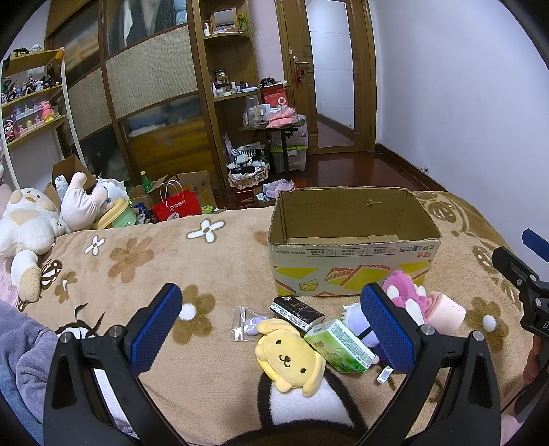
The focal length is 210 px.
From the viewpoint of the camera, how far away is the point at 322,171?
173.6 cm

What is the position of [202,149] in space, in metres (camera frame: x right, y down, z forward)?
(-0.477, -0.516, 1.347)

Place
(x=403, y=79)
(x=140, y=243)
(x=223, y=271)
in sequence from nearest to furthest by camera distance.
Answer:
1. (x=223, y=271)
2. (x=140, y=243)
3. (x=403, y=79)

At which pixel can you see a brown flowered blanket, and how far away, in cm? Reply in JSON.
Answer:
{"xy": [144, 254], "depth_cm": 44.6}

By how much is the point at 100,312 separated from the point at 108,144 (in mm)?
1544

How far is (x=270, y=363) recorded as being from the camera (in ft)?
0.708

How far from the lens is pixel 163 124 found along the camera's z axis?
1.233 metres

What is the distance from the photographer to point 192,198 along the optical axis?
1.022 metres

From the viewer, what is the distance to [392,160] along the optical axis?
1.790 m

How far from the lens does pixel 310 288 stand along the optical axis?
298 millimetres

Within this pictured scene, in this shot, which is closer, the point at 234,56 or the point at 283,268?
the point at 283,268

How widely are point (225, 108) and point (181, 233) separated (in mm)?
1197

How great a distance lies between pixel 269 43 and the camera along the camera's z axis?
52.43 inches

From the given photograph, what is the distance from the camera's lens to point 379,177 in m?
1.591

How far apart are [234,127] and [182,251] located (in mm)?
1266

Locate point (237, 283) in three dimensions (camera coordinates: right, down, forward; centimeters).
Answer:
(-5.9, 10.4, 35.6)

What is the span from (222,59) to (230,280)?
1.509 metres

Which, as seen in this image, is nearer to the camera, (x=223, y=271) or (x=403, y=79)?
(x=223, y=271)
